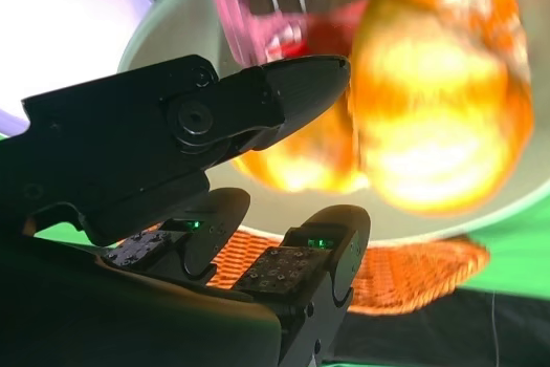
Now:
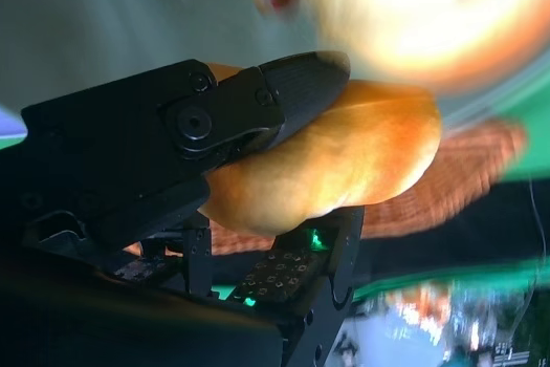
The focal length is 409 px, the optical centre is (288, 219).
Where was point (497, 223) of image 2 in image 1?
[458, 334]
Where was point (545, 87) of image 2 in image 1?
[510, 224]
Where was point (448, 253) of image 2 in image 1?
[409, 351]
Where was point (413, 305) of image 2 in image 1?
out of view
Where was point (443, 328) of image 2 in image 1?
out of view
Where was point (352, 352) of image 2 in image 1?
out of view
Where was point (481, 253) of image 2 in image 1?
[439, 358]
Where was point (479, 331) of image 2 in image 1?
out of view
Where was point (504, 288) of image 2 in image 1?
out of view
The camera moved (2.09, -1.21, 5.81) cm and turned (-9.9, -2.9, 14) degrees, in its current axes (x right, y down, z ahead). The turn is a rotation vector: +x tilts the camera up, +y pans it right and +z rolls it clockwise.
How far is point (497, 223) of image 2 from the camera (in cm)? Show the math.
In image 1: (458, 334)
Lens distortion: small
With the camera's turn undone = (458, 334) rotated by (9.9, 2.9, -14) degrees = (493, 217)
Disparity in y = 217 - 223 = -6 px, too small to triangulate
Depth ≈ 80.3 cm
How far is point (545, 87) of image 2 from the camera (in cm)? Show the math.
In image 1: (510, 224)
Lens distortion: small
With the camera's turn undone = (510, 224) rotated by (9.9, 2.9, -14) degrees = (529, 93)
Disparity in x = 529 - 545 = -16 px
Pixels from centre = 529 - 288 = 241 px
Depth = (focal length * move right - pixels from centre * move ahead) / disparity = (409 * 2.09 - 241 * 5.81) / (-16) = (854.81 - 1400.21) / (-16) = -545.4 / (-16) = 34.1 cm
